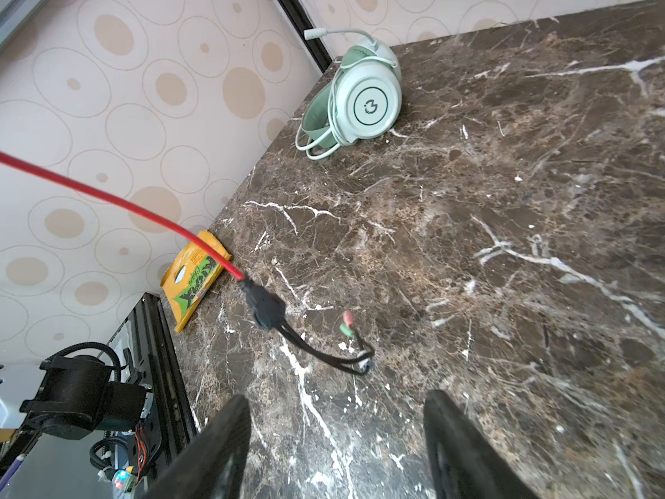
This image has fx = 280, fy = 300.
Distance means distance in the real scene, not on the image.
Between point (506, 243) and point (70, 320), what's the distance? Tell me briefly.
Estimated: 85.8 centimeters.
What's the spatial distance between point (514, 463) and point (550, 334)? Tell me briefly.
I get 9.2 centimeters.
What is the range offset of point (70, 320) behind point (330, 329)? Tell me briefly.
Point (70, 320) sits 30.4 centimeters further back.
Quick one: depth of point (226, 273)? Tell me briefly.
I'd say 53.6 centimeters.
